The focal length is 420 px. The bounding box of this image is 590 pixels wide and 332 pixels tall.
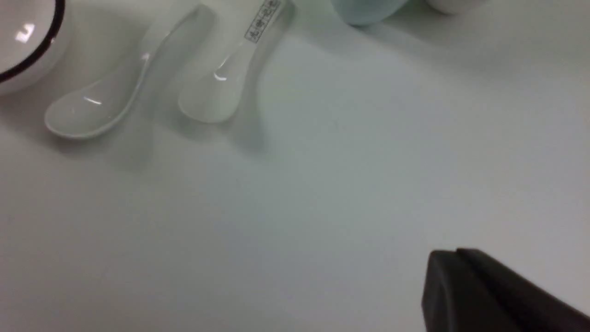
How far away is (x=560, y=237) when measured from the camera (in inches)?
12.52

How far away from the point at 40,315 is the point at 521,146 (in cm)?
36.5

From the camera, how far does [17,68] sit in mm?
250

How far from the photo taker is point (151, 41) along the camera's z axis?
31.6 cm

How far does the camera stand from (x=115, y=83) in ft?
0.997

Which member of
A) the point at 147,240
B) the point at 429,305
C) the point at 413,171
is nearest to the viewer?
the point at 429,305

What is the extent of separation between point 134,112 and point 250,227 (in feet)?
0.388

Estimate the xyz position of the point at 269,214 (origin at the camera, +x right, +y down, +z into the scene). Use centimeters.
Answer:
(-2.5, 3.0, 30.1)

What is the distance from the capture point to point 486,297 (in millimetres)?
89

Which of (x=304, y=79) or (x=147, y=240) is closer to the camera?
(x=147, y=240)

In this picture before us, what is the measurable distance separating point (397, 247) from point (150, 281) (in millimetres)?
174

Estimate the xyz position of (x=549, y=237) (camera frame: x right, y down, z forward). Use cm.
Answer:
(18.6, 4.8, 31.7)

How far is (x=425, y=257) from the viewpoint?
12.01 inches

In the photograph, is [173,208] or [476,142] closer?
[173,208]

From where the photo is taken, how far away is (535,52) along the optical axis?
350 millimetres

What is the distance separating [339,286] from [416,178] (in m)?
0.099

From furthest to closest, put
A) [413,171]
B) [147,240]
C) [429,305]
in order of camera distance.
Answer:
[413,171]
[147,240]
[429,305]

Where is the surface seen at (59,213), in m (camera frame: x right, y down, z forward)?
(-0.167, 0.027, 0.287)

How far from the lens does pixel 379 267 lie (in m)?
0.301

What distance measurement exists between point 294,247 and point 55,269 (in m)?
0.161

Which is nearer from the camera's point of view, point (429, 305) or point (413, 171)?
point (429, 305)

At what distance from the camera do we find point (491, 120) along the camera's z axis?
333 millimetres

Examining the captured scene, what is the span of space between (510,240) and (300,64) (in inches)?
8.17
